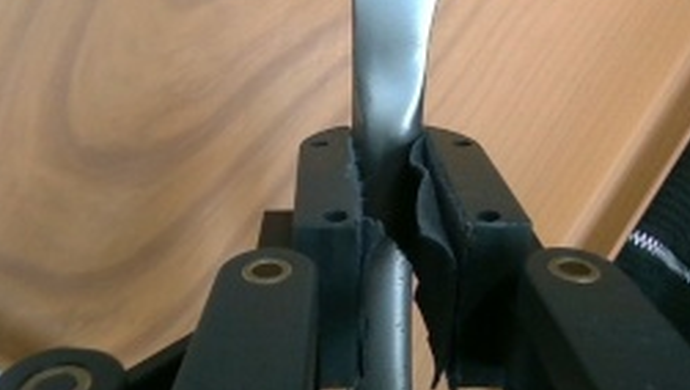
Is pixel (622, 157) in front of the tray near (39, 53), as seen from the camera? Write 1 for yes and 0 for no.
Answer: 0
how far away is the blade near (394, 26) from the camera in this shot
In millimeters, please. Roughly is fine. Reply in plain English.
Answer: It's 95 mm away.
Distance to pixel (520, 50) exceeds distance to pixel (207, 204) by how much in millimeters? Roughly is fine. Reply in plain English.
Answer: by 33 mm
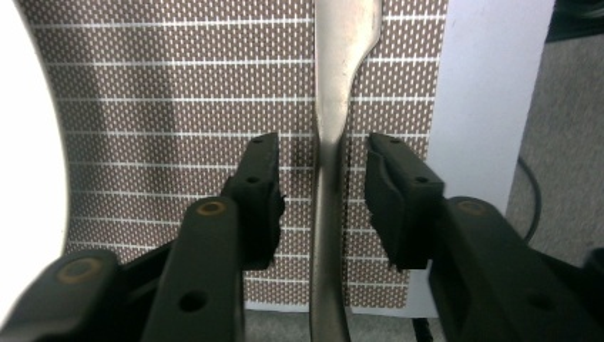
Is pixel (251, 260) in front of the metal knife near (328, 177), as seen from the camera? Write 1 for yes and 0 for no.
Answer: 1
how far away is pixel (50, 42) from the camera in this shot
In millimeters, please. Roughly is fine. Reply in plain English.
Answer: It's 110 mm away.
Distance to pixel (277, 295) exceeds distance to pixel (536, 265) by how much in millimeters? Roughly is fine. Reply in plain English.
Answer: by 84 mm
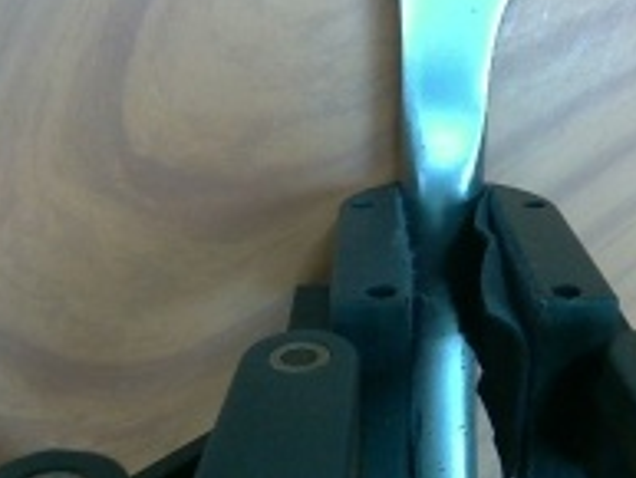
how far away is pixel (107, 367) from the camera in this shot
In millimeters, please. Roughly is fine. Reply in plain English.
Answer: It's 105 mm away.
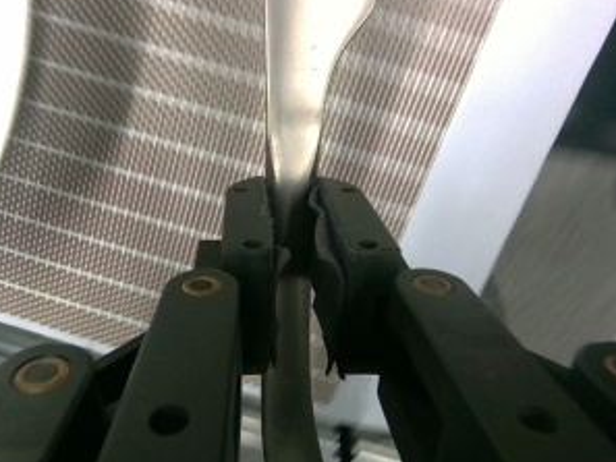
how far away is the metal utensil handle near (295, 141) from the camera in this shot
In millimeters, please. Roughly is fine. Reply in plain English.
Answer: It's 99 mm away.
